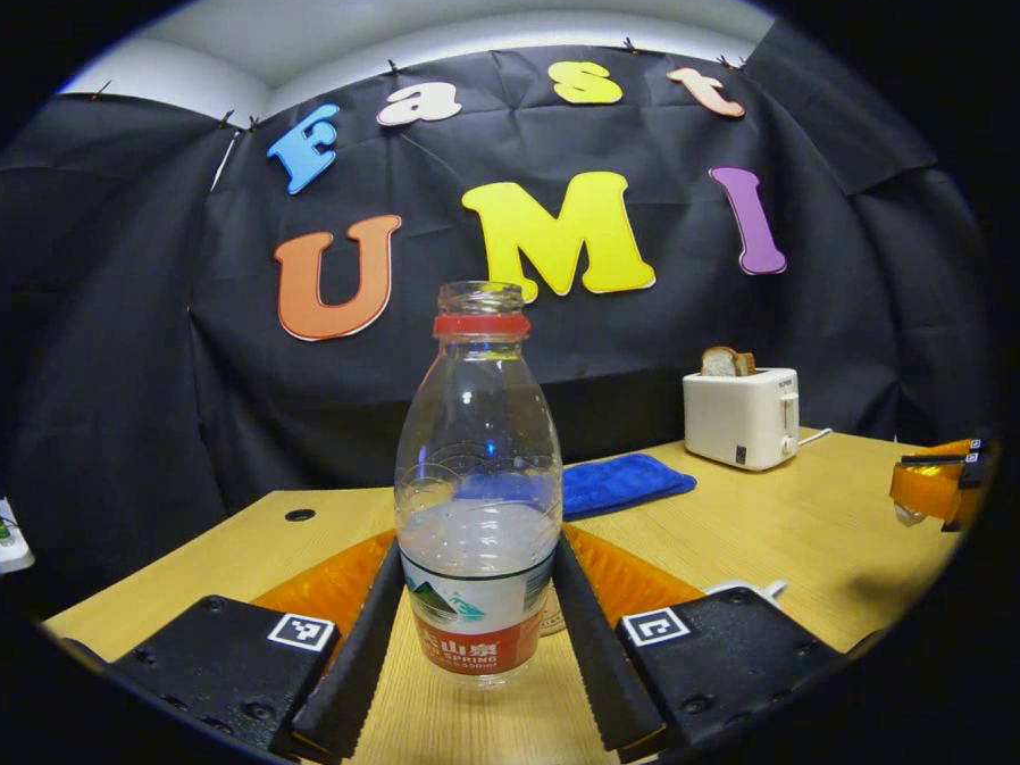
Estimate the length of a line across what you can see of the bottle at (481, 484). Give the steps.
Physical size ≈ 5.0 cm
Edge pixels: (394, 484), (560, 484)
Apparent size = 560 - 394 = 166 px
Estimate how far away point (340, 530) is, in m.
0.427
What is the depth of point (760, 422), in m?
0.389
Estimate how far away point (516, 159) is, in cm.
61.1
